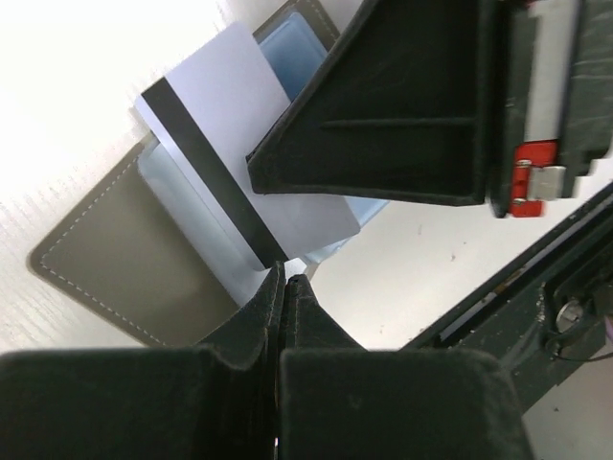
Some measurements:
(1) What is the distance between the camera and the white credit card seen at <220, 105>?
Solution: 13.3 cm
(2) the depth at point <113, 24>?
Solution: 13.8 cm
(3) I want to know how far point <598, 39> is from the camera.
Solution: 7.2 cm
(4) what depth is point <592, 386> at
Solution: 36.4 cm
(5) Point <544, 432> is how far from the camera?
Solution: 35.2 cm
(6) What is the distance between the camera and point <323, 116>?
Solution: 11.8 cm
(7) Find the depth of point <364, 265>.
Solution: 21.5 cm
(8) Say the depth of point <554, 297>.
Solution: 28.7 cm
